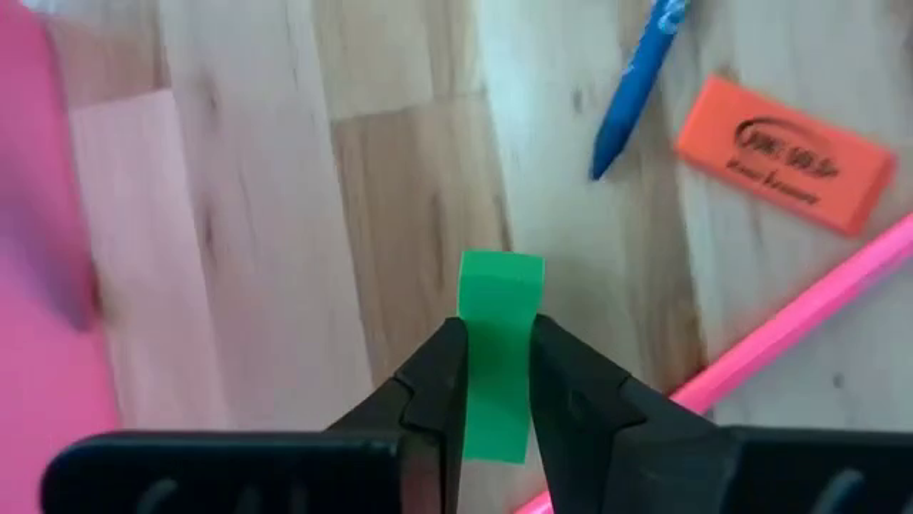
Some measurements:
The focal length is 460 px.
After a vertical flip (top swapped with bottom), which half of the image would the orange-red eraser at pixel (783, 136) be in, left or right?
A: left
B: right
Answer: B
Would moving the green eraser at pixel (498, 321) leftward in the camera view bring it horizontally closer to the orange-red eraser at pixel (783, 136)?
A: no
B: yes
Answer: A
